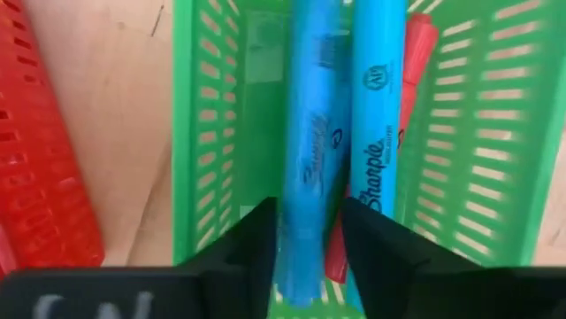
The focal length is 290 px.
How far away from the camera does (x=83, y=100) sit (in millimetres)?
128

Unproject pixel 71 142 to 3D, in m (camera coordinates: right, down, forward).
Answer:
(-0.099, -0.009, 0.131)

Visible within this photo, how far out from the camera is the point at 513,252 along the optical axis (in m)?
0.094

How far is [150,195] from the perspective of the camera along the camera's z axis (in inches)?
5.45

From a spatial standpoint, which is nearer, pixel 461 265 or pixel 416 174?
pixel 461 265

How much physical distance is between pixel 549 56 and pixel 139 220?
0.172 m

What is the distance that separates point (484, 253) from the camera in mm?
103

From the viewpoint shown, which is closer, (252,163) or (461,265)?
(461,265)

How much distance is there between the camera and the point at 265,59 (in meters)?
0.130

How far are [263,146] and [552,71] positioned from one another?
10.6 cm

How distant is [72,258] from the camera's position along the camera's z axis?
0.111 m

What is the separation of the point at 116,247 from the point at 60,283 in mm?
124

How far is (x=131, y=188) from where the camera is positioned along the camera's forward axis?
0.137 meters

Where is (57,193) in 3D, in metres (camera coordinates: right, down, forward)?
(-0.090, 0.013, 0.112)

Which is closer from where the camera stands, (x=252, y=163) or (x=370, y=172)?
(x=370, y=172)

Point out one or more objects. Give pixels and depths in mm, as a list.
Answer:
- red marker (416, 62): 109 mm
- light blue marker (309, 151): 100 mm

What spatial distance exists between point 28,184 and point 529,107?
169 millimetres

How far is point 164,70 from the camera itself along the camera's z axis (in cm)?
12.9
